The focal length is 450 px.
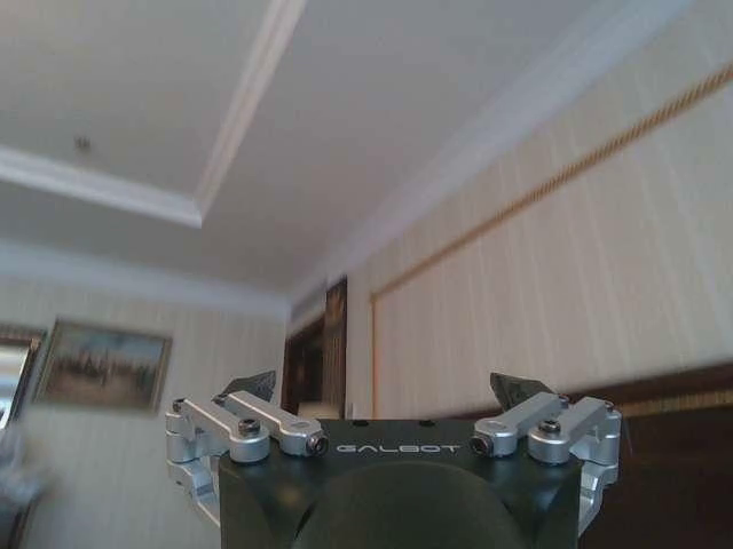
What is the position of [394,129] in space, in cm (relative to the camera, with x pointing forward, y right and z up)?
(221.7, 16.3, 72.6)

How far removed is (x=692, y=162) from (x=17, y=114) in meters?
2.925

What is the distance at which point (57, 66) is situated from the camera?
201.4cm

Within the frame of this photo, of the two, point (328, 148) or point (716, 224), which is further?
point (328, 148)

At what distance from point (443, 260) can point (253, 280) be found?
2119mm

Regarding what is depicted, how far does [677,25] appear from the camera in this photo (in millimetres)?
1414

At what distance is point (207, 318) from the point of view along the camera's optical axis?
3803 millimetres

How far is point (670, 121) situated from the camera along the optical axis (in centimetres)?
136.0

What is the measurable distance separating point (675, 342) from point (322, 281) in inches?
103.63

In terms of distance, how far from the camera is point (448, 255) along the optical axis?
2211 millimetres

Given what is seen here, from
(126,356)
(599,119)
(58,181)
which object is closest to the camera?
(599,119)

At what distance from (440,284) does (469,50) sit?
1.039 metres

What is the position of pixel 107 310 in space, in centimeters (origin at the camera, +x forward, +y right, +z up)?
(343.5, -196.1, -26.5)

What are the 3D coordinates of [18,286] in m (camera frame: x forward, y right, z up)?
(3.205, -2.471, -0.075)

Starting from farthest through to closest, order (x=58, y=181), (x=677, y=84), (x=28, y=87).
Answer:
1. (x=58, y=181)
2. (x=28, y=87)
3. (x=677, y=84)

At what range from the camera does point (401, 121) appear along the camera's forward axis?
216.7 centimetres

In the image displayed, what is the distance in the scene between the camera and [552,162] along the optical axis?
174.7 centimetres

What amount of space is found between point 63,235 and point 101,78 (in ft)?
4.965

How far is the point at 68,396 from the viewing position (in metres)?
3.100

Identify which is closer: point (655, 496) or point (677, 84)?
point (655, 496)

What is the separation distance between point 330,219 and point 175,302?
1645 mm

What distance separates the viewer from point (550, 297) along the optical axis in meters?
1.616

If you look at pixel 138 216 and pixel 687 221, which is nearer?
pixel 687 221
